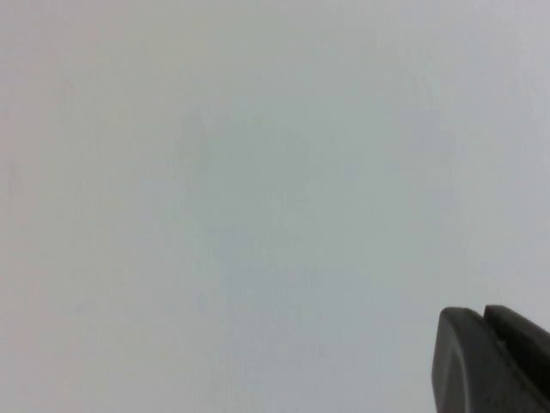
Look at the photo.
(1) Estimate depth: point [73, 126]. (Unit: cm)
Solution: It's roughly 32.9 centimeters from the lens.
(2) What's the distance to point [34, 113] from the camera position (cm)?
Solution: Roughly 33.0 centimeters from the viewpoint.
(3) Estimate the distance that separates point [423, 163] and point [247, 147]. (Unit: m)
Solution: 0.108 meters or so.
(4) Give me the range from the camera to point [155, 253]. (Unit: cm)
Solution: I'd estimate 32.9 centimeters.
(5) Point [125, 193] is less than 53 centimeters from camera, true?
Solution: yes
